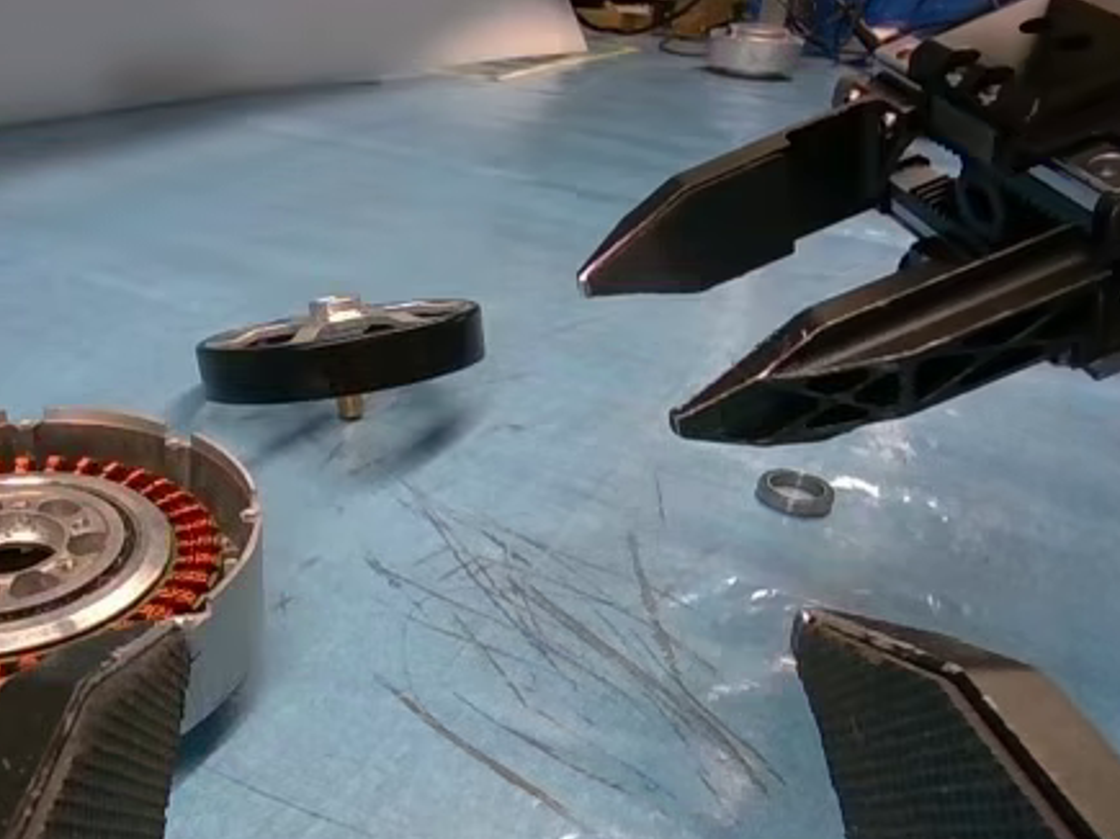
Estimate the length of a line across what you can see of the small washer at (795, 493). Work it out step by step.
Physical size ≈ 2.2 cm
Endpoints: (755, 487), (831, 500)
Apparent size = sqrt((831 - 755)^2 + (500 - 487)^2) = 77 px
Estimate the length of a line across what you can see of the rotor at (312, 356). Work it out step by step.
Physical size ≈ 8.0 cm
Endpoints: (196, 354), (477, 360)
Apparent size = sqrt((477 - 196)^2 + (360 - 354)^2) = 281 px
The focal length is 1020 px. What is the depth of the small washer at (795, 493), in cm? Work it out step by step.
Depth = focal length * physical size / apparent size = 1020 * 2.2 / 77 = 29.1 cm
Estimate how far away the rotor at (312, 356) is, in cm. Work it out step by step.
Depth = focal length * physical size / apparent size = 1020 * 8.0 / 281 = 29.0 cm
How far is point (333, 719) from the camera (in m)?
0.211
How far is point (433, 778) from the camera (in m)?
0.199
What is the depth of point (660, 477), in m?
0.304
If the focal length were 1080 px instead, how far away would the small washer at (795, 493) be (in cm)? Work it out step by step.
Depth = focal length * physical size / apparent size = 1080 * 2.2 / 77 = 30.9 cm
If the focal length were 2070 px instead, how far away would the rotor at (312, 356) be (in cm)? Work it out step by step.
Depth = focal length * physical size / apparent size = 2070 * 8.0 / 281 = 58.9 cm
